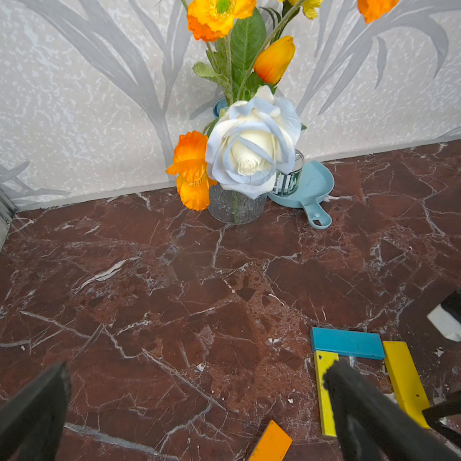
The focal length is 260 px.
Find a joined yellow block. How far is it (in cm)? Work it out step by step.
Pixel: (408, 388)
Edge pixels: (393, 389), (419, 379)
Size in pixels = √((419 − 393)² + (389 − 379)²) = 28 px
Actual size ≈ 3.7 cm
Depth = focal length × actual size ÷ size in pixels = 260 × 3.7 ÷ 28 = 34.4 cm
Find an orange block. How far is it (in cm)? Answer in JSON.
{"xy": [272, 445], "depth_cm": 30.2}
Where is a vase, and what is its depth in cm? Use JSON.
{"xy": [231, 208], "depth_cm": 49.4}
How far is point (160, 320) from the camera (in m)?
0.413
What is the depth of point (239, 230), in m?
0.504
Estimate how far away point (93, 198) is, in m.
0.588
